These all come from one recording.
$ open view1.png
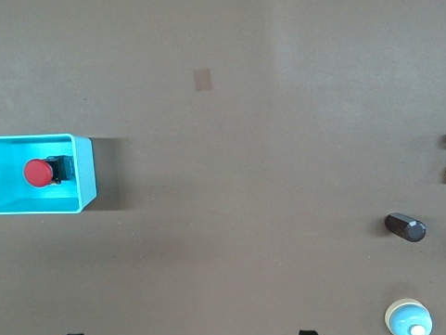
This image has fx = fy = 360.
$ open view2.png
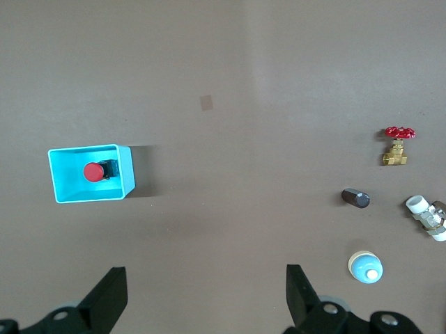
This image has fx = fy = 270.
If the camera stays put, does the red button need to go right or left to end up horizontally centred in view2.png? right
